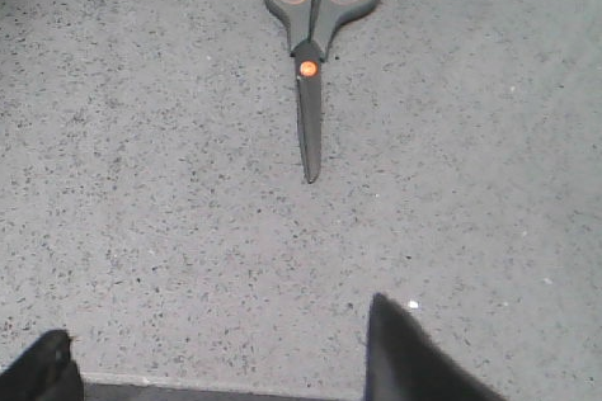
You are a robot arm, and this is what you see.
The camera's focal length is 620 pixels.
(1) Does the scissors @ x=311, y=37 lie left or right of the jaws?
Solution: Right!
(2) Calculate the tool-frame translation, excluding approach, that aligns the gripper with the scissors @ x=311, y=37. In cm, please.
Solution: You'd move 5.7 cm to the right and 2.8 cm up.
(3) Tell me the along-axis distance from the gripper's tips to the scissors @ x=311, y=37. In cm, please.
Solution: 31.2 cm in the pointing direction.
